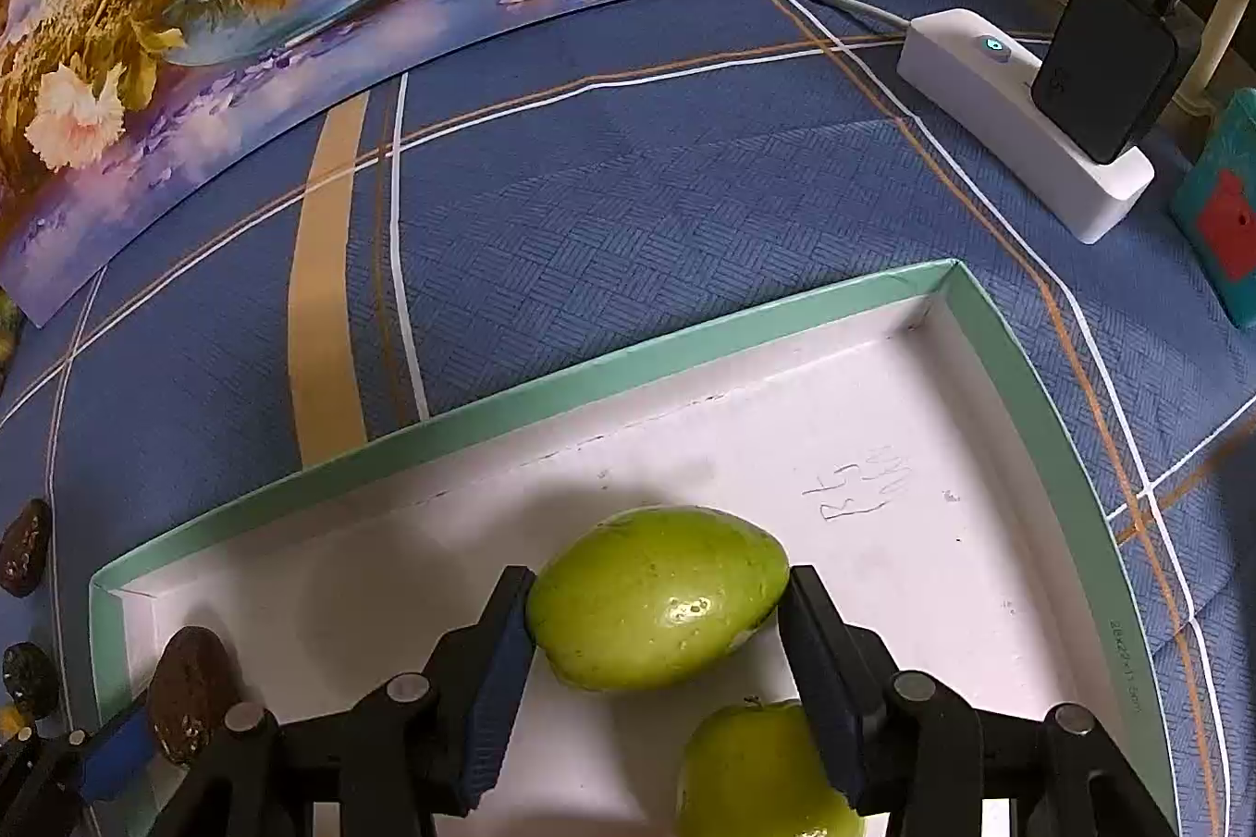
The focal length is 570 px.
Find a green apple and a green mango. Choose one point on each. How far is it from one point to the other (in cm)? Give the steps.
Green apple: pixel (764, 812), depth: about 8.3 cm
Green mango: pixel (658, 595), depth: about 9.6 cm
Gap across the image: about 4.3 cm
Depth gap = 9.6 - 8.3 = 1.3 cm
Distance = sqrt(gap across the image^2 + depth gap^2) = sqrt(4.3^2 + 1.3^2) = 4.5 cm
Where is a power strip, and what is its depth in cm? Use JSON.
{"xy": [1023, 123], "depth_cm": 15.6}
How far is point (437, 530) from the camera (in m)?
0.144
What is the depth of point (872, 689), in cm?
7.2
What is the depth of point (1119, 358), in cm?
13.9
